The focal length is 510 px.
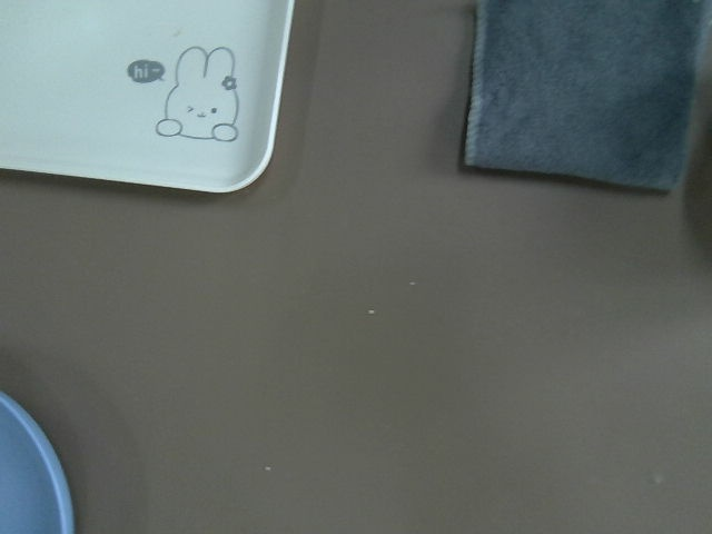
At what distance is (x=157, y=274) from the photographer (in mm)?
354

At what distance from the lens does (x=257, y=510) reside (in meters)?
0.336

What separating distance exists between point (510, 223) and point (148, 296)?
24.5cm

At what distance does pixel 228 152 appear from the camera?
1.131ft

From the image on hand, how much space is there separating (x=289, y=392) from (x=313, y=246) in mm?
96

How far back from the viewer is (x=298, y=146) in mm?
338

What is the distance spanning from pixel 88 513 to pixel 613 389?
0.356m

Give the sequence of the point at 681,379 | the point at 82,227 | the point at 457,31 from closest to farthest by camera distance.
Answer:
the point at 681,379 → the point at 457,31 → the point at 82,227

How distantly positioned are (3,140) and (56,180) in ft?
0.175

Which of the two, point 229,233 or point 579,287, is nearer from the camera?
point 579,287

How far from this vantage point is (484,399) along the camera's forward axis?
0.313 metres

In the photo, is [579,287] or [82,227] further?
[82,227]

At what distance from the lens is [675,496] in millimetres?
292

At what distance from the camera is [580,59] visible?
0.995 feet

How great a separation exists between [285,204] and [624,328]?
0.725ft

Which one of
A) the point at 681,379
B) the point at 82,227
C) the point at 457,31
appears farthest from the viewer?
the point at 82,227

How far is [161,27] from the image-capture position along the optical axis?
0.358 metres

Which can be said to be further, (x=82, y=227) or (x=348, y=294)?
(x=82, y=227)

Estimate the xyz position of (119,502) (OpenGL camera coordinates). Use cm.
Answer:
(-16.4, -16.3, -35.3)

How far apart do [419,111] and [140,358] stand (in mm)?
250

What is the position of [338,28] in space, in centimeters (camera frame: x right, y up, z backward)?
(-1.2, 15.5, -33.6)

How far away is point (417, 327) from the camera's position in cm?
32.1

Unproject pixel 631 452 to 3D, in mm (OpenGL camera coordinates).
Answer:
(159, -108, -297)
